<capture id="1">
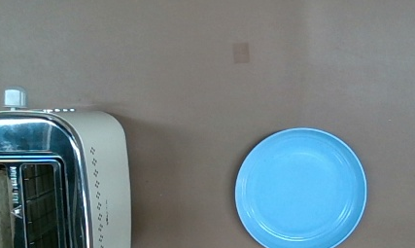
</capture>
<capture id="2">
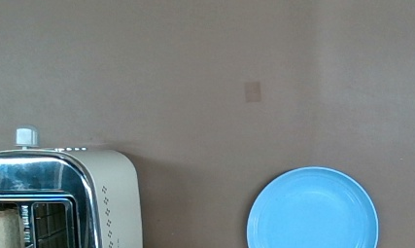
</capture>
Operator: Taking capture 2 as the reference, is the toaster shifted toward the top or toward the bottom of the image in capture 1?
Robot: toward the top
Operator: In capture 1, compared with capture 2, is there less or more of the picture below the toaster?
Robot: more
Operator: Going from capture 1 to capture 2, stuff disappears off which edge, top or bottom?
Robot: bottom
